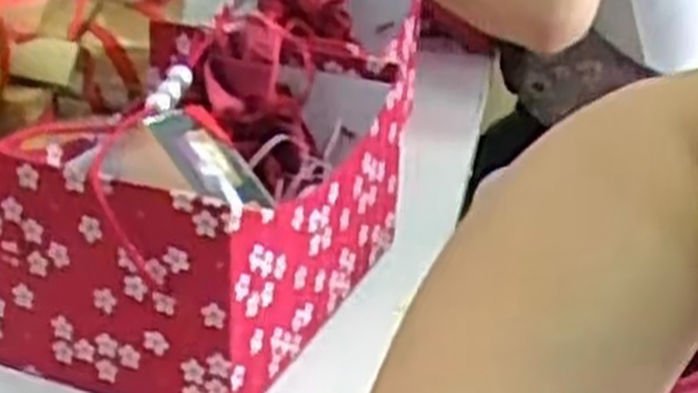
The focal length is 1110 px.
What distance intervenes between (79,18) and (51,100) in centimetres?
9.6

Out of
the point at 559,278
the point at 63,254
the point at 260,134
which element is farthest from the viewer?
the point at 260,134

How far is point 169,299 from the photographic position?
1.648 feet

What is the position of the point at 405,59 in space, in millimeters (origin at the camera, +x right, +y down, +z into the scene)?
(44, -106, 860)

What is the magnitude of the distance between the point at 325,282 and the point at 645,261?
1.097 feet

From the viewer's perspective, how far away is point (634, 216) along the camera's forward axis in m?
0.286

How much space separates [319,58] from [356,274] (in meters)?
0.131

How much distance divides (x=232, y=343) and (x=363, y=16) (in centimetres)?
46.0

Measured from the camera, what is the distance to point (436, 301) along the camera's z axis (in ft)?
0.903

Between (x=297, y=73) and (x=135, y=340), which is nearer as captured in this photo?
(x=135, y=340)

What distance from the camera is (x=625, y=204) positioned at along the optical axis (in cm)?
28.8

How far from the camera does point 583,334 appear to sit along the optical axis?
26.1 cm

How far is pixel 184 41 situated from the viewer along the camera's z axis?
2.324ft

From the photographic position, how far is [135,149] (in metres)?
0.586

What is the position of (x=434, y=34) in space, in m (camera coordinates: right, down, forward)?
(0.085, -0.161, 1.098)

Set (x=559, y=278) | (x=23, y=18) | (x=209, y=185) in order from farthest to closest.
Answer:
(x=23, y=18)
(x=209, y=185)
(x=559, y=278)

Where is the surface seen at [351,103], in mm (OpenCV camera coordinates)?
(2, -59, 703)

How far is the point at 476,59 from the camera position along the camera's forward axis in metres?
1.063

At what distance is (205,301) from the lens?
49.3cm

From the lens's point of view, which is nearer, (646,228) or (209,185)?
(646,228)

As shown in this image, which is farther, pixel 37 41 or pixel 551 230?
pixel 37 41

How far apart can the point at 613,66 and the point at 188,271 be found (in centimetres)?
68.5

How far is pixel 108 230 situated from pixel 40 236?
42mm
